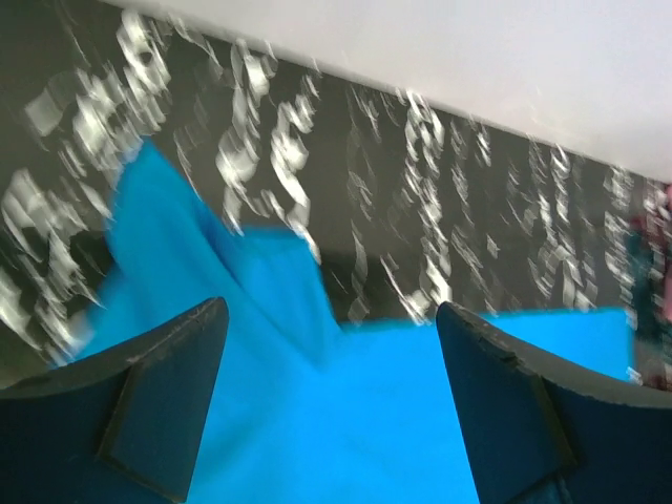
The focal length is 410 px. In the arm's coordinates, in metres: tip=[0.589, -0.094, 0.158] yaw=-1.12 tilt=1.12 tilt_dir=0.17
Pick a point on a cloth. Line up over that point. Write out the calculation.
Cloth: pixel (330, 412)
Where the gripper would land: (226, 316)
Gap right in the picture ≈ 0.078 m
Gap up in the picture ≈ -0.064 m
Picture right, in the arm's axes = (cos(yaw), sin(yaw)) = (cos(-1.12), sin(-1.12)) = (0.436, -0.900)
Picture up, in the arm's axes = (-sin(yaw), cos(yaw)) = (0.900, 0.436)
Move = gap right × picture right + gap up × picture up = 0.078 × (0.436, -0.900) + (-0.064) × (0.900, 0.436) = (-0.024, -0.098) m
Target = tip + move = (0.589, -0.094) + (-0.024, -0.098) = (0.565, -0.192) m
Length of the move = √((-0.024)² + (-0.098)²) = 0.101 m
Already lined up (within 0.02 m)? 0.101 ≥ 0.02, so no
